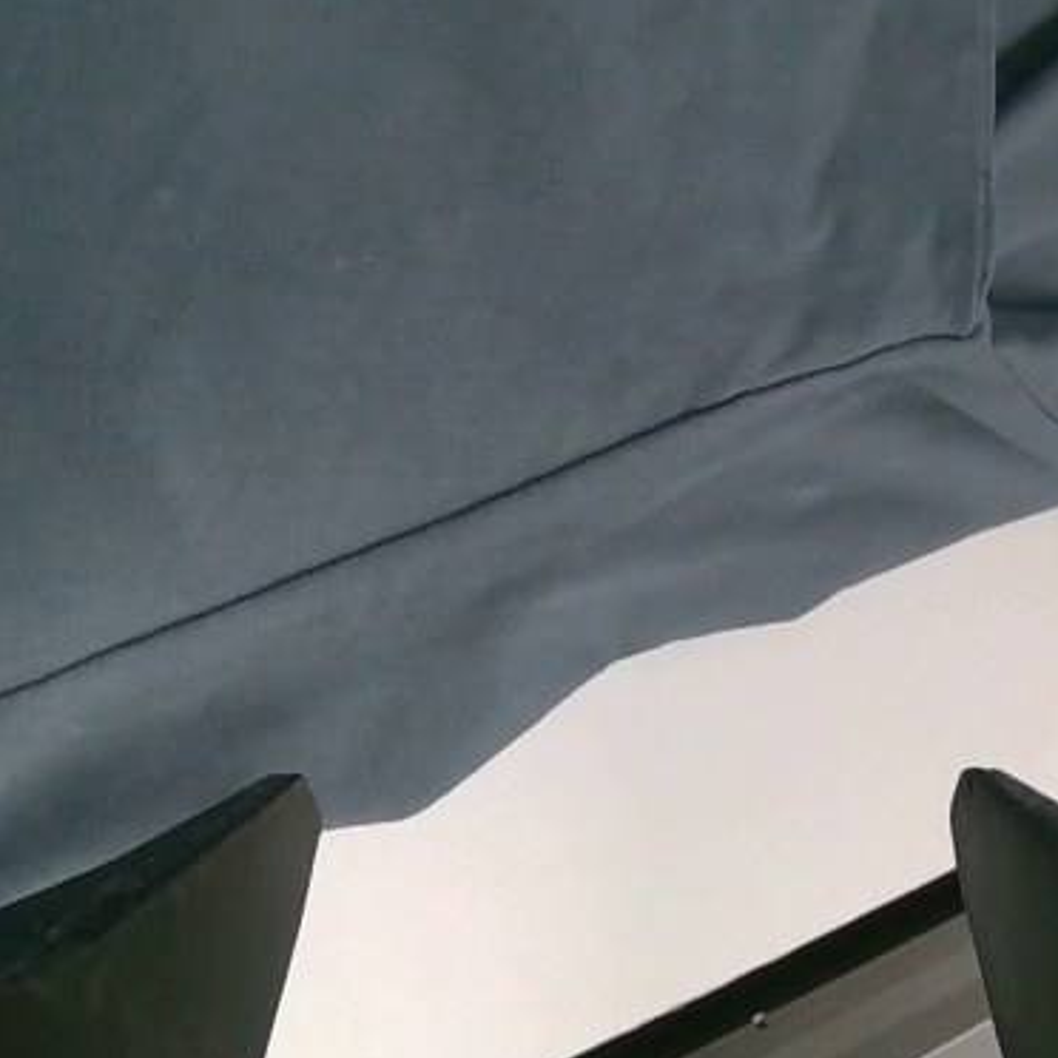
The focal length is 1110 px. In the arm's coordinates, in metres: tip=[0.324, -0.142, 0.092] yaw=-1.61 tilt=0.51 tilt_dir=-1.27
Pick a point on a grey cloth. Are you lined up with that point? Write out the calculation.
Grey cloth: at (254, 376)
Where the gripper would land: (437, 531)
Error right in the image ≈ -0.024 m
Error up in the image ≈ 0.036 m
Image right, in the arm's axes = (cos(yaw), sin(yaw)) = (cos(-1.61), sin(-1.61)) = (-0.039, -0.999)
Image up, in the arm's axes = (-sin(yaw), cos(yaw)) = (0.999, -0.039)
Move = error right × image right + error up × image up = -0.024 × (-0.039, -0.999) + 0.036 × (0.999, -0.039) = (0.037, 0.023) m
Target = tip + move = (0.324, -0.142) + (0.037, 0.023) = (0.361, -0.119) m
Length of the move = √(0.037² + 0.023²) = 0.044 m
Lined up (within 0.02 m)? 0.044 ≥ 0.02, so no
